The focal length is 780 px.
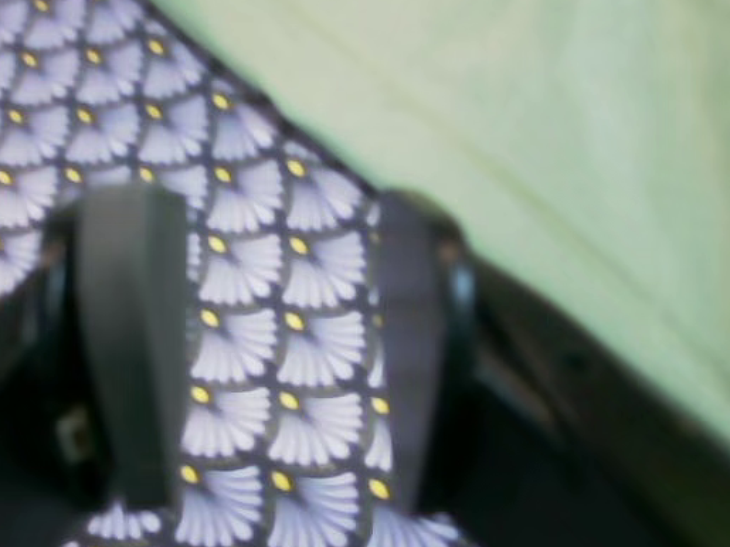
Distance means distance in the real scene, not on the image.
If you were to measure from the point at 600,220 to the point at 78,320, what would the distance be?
20.3cm

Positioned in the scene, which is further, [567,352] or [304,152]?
[304,152]

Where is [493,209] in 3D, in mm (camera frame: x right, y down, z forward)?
(40, -21, 257)

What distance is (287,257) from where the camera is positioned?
0.261 metres

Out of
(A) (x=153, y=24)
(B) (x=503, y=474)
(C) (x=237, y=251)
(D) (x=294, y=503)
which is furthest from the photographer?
(A) (x=153, y=24)

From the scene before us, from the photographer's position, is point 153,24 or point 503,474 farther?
point 153,24

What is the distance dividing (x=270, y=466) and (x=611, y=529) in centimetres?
17.8

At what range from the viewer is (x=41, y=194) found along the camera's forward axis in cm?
27.7

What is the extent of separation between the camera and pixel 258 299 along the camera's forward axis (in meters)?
0.256

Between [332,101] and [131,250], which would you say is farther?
[332,101]

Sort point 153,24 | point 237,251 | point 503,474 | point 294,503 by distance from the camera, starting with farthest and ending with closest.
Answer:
point 153,24
point 237,251
point 294,503
point 503,474

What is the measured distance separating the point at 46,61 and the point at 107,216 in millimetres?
243

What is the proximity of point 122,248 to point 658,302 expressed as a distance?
7.74 inches

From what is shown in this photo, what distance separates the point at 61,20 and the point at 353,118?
13.2 cm

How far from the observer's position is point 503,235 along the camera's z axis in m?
0.253

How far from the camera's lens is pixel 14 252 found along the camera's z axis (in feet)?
0.880

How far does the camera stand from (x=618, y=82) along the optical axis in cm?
27.8

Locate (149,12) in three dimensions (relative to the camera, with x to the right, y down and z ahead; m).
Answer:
(-0.086, -0.104, 0.303)

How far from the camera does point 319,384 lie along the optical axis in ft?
0.799

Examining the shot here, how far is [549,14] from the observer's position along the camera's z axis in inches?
11.40

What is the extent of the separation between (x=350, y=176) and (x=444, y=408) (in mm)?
188

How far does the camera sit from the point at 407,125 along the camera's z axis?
27.2 centimetres

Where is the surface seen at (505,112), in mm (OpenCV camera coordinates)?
(47, -55, 274)
